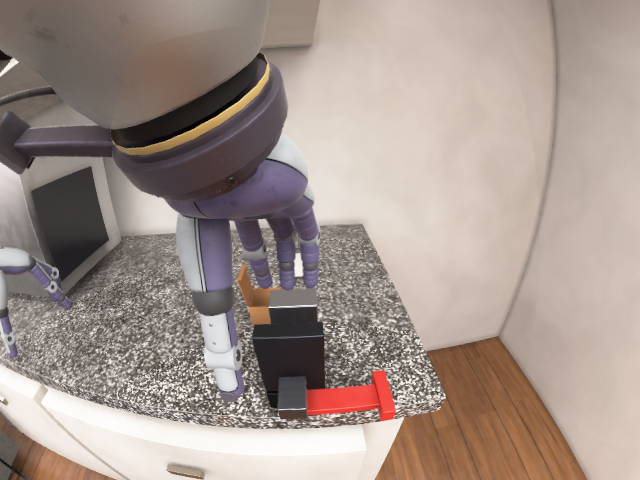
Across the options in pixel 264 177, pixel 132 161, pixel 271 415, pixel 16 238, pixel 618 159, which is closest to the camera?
pixel 132 161

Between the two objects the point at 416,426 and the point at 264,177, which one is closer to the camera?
the point at 264,177

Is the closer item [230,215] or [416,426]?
[230,215]

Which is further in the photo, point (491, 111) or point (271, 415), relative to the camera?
point (491, 111)

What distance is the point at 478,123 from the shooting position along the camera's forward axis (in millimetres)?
1045

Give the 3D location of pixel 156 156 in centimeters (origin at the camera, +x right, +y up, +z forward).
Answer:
(-4.4, 2.3, 6.5)

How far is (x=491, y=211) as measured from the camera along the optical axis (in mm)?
1235

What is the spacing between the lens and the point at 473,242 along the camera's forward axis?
51.33 inches

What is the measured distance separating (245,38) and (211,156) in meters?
0.03

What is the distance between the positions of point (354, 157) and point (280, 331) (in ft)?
2.89

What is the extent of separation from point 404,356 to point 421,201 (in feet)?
2.69

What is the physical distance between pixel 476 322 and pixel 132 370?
181.1 centimetres

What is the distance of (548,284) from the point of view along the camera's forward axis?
3.920 ft

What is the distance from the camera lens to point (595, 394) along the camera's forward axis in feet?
2.37

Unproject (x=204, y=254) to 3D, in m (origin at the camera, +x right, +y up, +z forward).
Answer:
(-0.058, -0.007, 0.133)

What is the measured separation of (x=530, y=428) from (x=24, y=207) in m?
2.33

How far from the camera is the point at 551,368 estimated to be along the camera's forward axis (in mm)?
1084

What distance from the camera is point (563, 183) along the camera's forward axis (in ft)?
3.44

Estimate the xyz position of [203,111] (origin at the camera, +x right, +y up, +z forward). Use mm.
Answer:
(-30, 33, 63)

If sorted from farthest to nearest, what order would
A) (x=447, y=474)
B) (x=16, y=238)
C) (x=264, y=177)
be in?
(x=447, y=474) → (x=16, y=238) → (x=264, y=177)

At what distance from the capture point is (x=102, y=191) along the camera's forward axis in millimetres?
857

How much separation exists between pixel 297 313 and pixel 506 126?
128.5 cm

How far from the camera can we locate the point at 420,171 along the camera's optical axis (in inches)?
44.61
